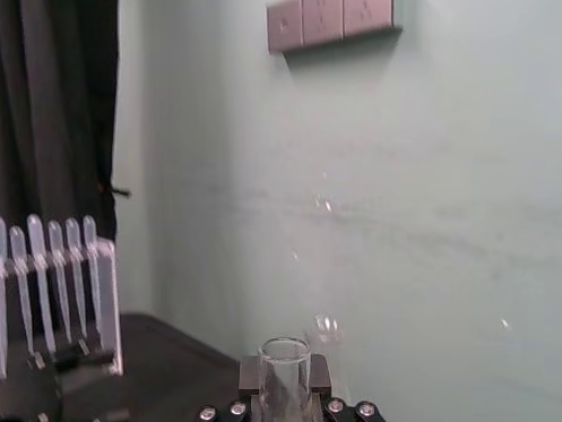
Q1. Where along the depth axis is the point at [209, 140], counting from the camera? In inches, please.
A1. 40.2 in.

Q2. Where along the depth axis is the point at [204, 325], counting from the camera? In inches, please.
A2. 46.0 in.

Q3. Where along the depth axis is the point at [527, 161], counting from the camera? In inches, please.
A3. 23.4 in.

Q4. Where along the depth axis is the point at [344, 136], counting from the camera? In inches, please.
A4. 30.5 in.

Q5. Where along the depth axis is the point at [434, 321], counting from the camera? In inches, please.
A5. 28.4 in.

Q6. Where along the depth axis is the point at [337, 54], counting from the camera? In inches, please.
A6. 29.8 in.

